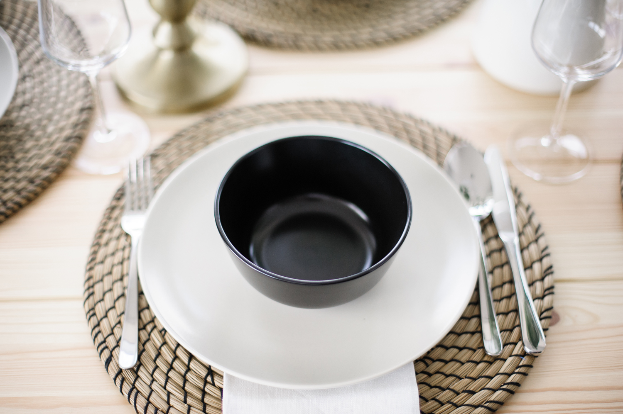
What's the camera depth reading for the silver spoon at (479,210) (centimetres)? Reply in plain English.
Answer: Measured from the camera, the silver spoon at (479,210) is 53.9 centimetres away.
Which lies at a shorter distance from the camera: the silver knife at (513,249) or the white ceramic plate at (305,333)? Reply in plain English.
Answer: In the comparison between the silver knife at (513,249) and the white ceramic plate at (305,333), the closer to the camera is the white ceramic plate.
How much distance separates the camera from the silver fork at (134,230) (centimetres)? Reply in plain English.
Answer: In camera coordinates, the silver fork at (134,230) has a depth of 52.6 centimetres.
